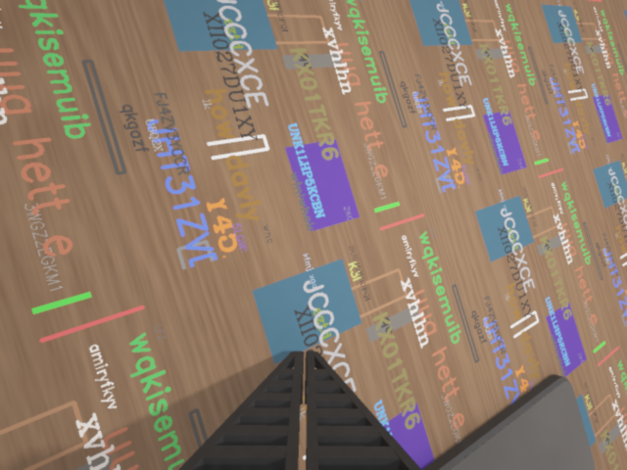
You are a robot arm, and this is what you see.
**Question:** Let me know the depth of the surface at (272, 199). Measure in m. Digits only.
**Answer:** 0.131

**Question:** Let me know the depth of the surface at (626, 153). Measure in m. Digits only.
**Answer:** 0.255

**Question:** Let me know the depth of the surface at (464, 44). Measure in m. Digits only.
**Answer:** 0.192

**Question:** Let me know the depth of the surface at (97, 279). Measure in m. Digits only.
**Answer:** 0.103

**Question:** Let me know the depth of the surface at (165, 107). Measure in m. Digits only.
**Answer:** 0.119

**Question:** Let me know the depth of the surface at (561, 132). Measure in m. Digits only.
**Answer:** 0.222

